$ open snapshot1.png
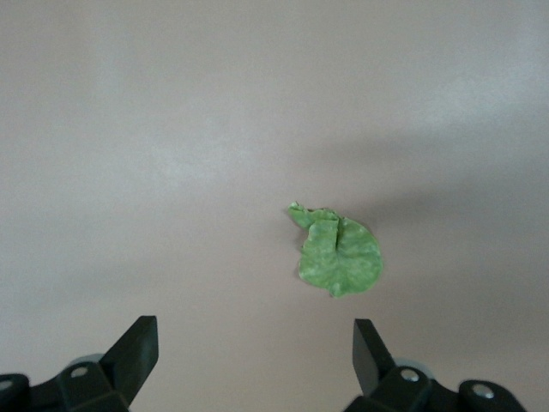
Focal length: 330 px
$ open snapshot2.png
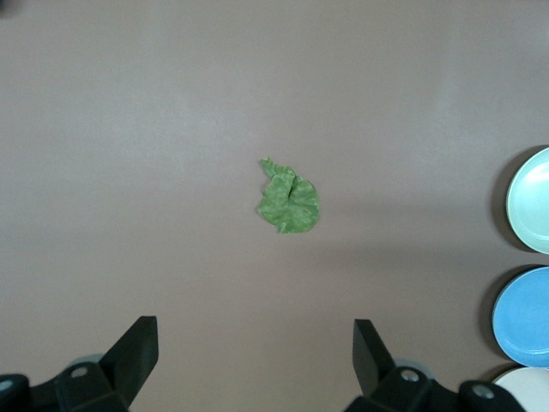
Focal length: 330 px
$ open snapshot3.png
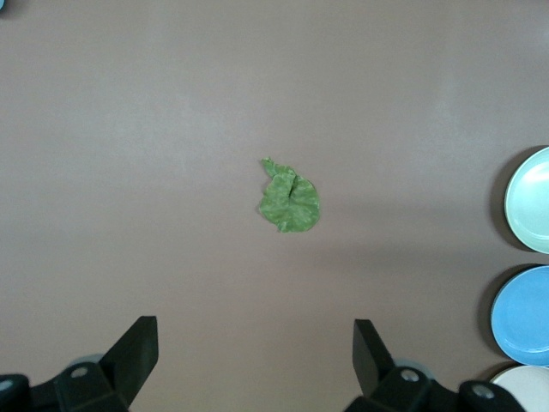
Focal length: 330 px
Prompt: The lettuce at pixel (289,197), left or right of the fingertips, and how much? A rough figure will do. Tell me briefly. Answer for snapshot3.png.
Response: 3 cm right, more or less.

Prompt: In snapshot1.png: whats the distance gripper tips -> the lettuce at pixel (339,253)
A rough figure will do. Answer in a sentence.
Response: It measures 28 cm.

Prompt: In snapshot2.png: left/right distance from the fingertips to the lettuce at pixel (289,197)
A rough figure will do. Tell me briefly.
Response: Probably 3 cm right.

